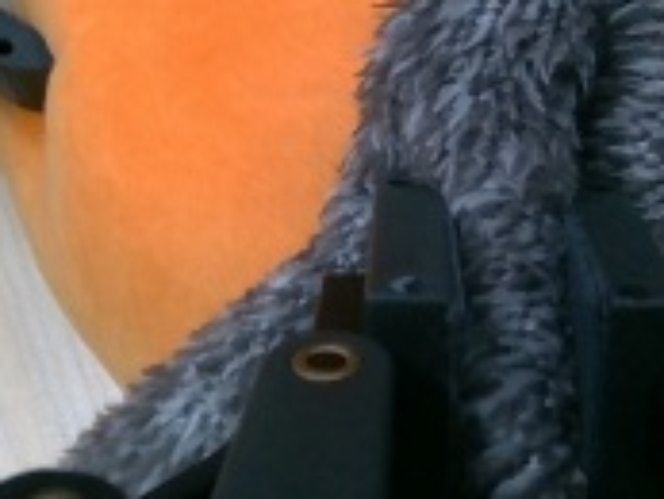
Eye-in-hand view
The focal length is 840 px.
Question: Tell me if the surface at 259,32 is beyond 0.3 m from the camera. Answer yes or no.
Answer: No.

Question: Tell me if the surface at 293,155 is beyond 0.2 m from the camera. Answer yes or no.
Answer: No.

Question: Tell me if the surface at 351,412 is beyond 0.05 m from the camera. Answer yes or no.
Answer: Yes.

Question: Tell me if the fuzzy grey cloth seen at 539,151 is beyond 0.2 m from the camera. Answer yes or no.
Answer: No.

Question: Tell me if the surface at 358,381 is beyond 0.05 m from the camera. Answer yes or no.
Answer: Yes.

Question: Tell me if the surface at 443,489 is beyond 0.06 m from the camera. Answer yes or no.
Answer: Yes.

